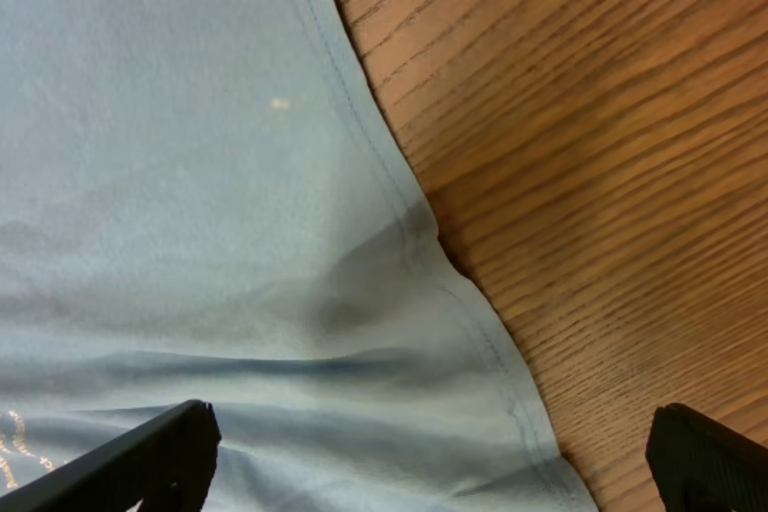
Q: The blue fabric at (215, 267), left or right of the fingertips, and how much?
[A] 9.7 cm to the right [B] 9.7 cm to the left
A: B
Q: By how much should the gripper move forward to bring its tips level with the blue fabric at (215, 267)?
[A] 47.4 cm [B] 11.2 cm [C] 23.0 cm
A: B
